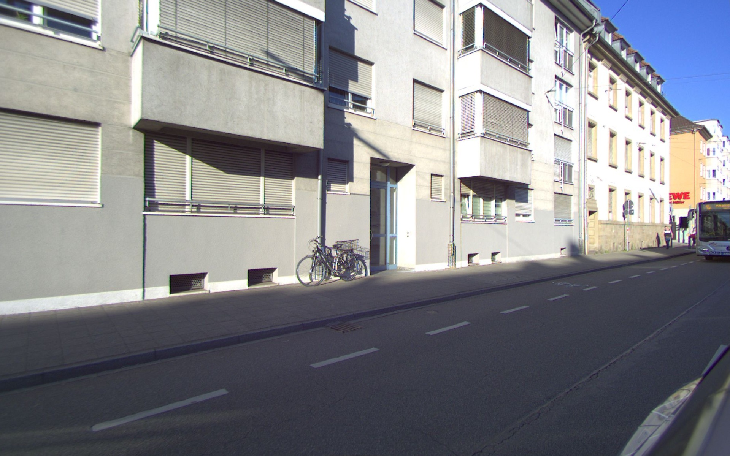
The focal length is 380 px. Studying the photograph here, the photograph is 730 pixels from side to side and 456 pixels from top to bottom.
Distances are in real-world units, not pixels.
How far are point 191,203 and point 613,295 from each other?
9.14 m

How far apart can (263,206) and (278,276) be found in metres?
1.57

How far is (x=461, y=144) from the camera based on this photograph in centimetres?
1279

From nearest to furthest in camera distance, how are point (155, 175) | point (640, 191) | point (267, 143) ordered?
point (155, 175) < point (267, 143) < point (640, 191)

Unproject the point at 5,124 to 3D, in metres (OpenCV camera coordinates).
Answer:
(-5.37, -1.44, 5.72)

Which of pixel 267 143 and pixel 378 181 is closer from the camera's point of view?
pixel 267 143

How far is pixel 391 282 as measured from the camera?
911cm

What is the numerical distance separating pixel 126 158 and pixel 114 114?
749 mm

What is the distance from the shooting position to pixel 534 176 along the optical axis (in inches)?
644

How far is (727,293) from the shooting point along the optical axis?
8.50m

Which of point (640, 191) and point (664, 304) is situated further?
point (640, 191)

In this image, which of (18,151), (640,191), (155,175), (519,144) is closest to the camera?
(18,151)

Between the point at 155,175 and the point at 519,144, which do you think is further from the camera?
the point at 519,144

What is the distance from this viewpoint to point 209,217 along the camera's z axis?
24.9ft

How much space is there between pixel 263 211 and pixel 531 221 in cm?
1226

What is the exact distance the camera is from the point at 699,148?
146 feet

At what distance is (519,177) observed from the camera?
13801 mm

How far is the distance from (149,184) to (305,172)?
10.9ft

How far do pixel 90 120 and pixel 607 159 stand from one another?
25065 millimetres

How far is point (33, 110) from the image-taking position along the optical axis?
19.3 ft

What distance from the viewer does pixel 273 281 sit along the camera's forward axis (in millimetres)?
8585

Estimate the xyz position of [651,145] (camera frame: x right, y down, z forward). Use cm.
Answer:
(2221, -571, 2877)

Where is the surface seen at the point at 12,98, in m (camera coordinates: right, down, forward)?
(-5.23, -1.82, 5.68)
